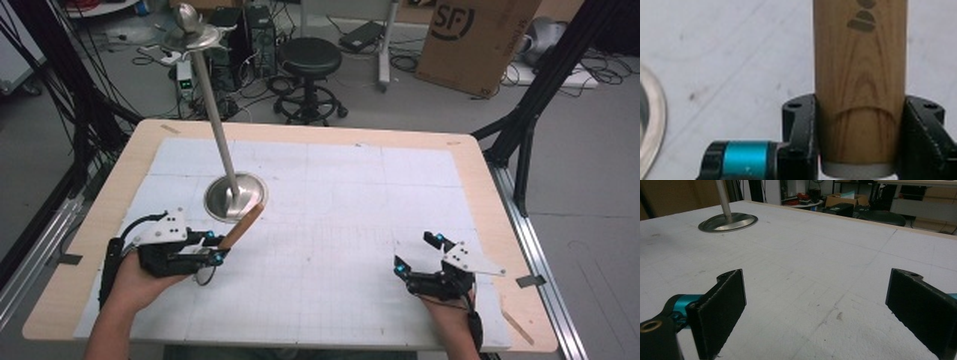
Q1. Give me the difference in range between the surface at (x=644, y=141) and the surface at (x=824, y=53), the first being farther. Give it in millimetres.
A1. 121 mm

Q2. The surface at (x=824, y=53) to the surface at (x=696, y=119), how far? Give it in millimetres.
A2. 151 mm

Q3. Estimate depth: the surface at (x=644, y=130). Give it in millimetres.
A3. 225 mm

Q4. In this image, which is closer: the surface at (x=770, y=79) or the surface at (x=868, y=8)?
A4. the surface at (x=868, y=8)

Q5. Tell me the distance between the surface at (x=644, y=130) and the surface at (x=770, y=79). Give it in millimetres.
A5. 79 mm

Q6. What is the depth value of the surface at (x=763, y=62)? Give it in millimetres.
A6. 262 mm

